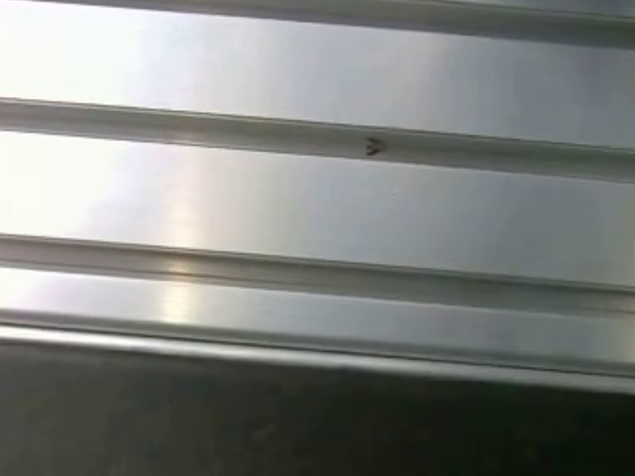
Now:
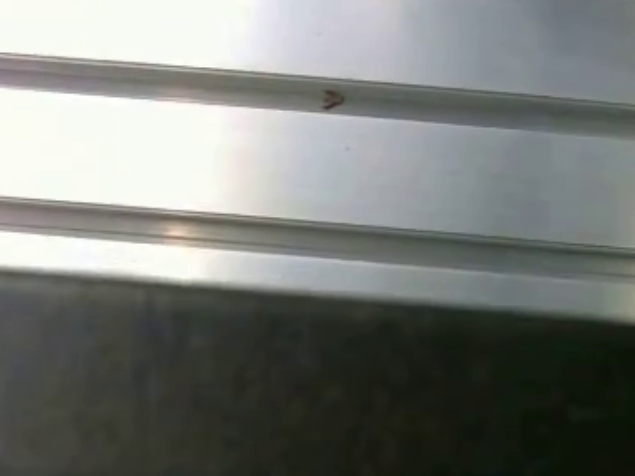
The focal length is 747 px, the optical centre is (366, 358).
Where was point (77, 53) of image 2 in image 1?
[119, 99]
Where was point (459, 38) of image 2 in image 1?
[488, 88]
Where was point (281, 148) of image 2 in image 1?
[314, 193]
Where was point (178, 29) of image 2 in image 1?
[217, 77]
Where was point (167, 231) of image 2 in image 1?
[202, 271]
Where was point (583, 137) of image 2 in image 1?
[608, 185]
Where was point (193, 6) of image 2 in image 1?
[231, 56]
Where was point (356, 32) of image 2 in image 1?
[388, 82]
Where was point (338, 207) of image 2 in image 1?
[368, 250]
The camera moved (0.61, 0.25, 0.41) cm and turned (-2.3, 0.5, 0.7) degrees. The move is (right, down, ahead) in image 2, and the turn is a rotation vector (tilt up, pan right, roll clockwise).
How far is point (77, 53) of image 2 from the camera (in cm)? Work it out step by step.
In image 1: (119, 99)
Lens distortion: small
Without the rotation = (119, 99) rotated by (2.3, -0.5, -0.7) degrees = (105, 67)
Shift in x = 105 - 77 = 28 px
Pixels from centre = 105 - 366 = -261 px
Depth = (focal length * move right - pixels from centre * move ahead) / shift = (747 * 0.61 - (-261) * 0.41) / 28 = (455.67 - (-107.01)) / 28 = 562.68 / 28 = 20.1 cm
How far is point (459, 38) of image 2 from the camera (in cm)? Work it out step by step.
In image 1: (488, 88)
Lens distortion: small
Without the rotation = (488, 88) rotated by (2.3, -0.5, -0.7) degrees = (480, 53)
Shift in x = 480 - 459 = 21 px
Pixels from centre = 480 - 366 = 114 px
Depth = (focal length * move right - pixels from centre * move ahead) / shift = (747 * 0.61 - 114 * 0.41) / 21 = (455.67 - 46.74) / 21 = 408.93 / 21 = 19.5 cm
